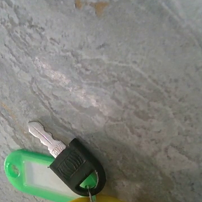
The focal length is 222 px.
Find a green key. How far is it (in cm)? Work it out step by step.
Position in the image: (74, 166)
Edge pixels: (33, 121), (100, 191)
Span in the image = sqrt((100 - 33)^2 + (191 - 121)^2) = 97 px
True span ≈ 4.1 cm
Distance = focal length * true span / span in the image = 222 * 4.1 / 97 = 9.4 cm
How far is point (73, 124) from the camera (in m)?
0.09
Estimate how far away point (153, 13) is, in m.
0.06
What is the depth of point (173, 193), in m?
0.08
